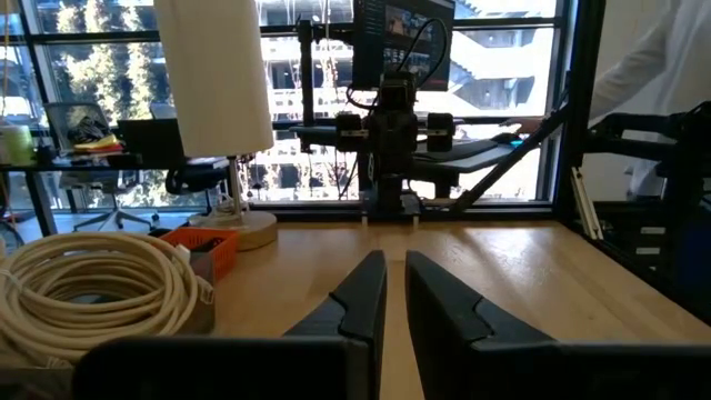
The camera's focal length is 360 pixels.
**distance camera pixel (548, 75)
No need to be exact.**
3.35 metres

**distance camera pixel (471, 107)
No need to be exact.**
3.49 metres

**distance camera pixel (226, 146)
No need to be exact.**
0.58 metres

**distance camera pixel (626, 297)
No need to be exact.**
0.46 metres

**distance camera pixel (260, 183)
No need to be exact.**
3.24 metres

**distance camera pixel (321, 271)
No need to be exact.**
0.56 metres

